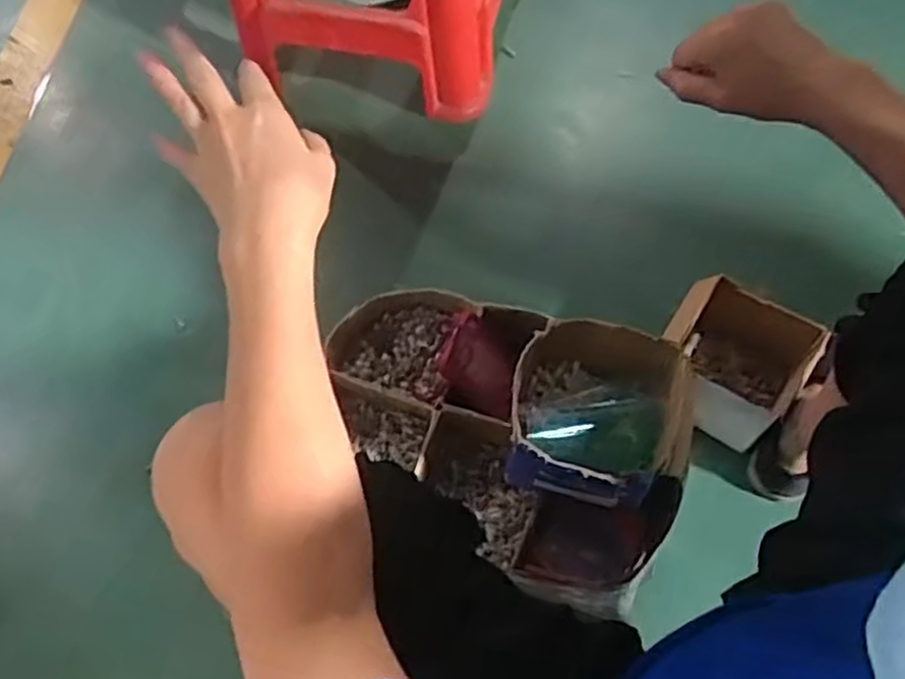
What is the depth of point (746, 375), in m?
0.82
